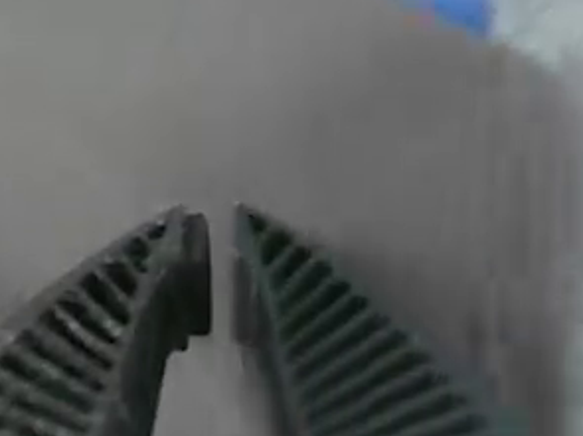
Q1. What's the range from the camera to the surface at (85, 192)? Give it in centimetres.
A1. 18.2 centimetres

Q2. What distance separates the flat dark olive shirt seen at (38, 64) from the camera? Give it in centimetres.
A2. 18.1 centimetres

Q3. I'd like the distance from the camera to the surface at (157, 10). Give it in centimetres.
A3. 18.1 centimetres

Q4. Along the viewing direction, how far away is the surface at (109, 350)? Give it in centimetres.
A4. 10.5 centimetres

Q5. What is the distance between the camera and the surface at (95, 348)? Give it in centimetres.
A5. 10.5 centimetres

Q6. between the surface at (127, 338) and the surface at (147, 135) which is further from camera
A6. the surface at (147, 135)

